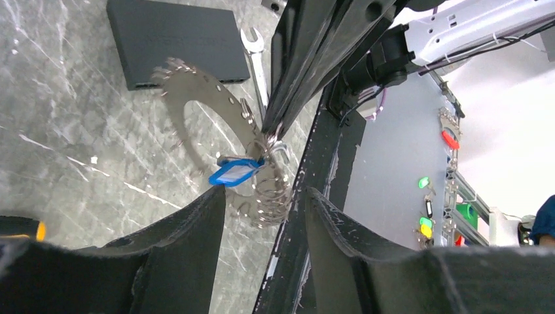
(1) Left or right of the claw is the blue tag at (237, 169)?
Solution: Left
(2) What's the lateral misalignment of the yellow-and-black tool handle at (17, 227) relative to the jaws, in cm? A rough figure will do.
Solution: Left 21 cm
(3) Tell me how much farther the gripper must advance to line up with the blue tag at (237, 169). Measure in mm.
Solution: Approximately 20 mm
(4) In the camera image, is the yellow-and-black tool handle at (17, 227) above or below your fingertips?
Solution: Below
